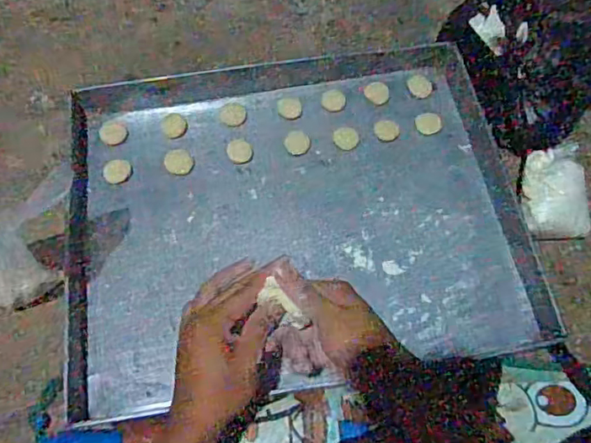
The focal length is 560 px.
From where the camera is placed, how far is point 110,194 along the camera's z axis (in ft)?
2.26

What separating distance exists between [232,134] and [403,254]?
0.27 m

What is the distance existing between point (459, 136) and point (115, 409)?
0.53 meters

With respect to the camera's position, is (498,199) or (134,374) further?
(498,199)

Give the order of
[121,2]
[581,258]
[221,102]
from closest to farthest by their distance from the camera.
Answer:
1. [581,258]
2. [221,102]
3. [121,2]

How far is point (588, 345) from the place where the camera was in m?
0.63

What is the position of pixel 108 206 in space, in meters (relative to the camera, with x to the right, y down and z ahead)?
(-0.229, -0.018, 0.682)

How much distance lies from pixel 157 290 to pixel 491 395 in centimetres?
38.8

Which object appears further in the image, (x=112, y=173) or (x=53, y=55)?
(x=53, y=55)

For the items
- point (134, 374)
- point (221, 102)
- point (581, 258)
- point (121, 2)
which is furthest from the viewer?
point (121, 2)

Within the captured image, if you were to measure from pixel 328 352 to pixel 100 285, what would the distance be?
0.879ft

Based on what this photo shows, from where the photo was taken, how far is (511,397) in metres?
0.61

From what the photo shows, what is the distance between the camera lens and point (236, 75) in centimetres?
78.4

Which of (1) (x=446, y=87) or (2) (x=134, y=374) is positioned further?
(1) (x=446, y=87)

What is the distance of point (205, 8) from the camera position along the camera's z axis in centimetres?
85.1

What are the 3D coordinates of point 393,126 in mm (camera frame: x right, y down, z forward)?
(132, -127, 750)

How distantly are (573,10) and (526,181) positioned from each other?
0.829 feet

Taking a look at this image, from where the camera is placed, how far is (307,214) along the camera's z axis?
2.269 ft

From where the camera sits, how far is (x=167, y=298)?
64.3 centimetres

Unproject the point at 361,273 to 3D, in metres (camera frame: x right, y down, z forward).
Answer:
(0.078, 0.061, 0.656)

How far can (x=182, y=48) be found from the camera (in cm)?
81.8

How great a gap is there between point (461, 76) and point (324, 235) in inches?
11.89

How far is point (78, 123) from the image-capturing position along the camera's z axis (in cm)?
72.4
